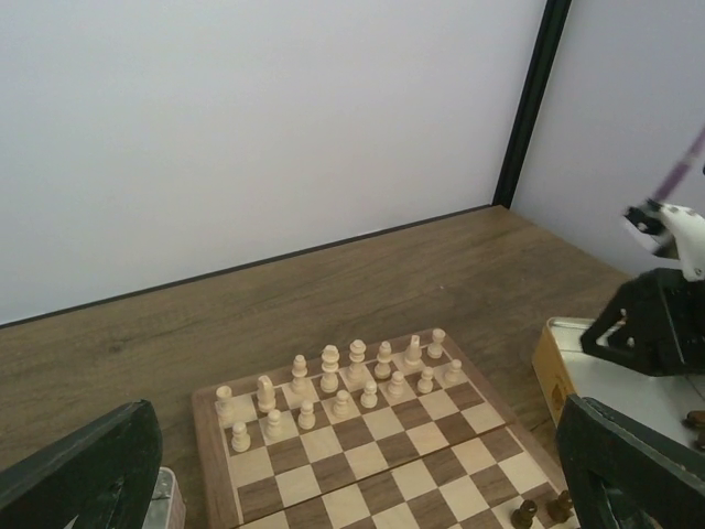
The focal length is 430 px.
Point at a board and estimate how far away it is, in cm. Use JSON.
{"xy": [444, 457], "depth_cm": 37.8}
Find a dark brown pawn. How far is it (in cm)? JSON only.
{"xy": [527, 513], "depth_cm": 32.1}
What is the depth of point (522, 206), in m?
0.92
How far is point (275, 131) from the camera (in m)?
0.60
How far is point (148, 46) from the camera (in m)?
0.47
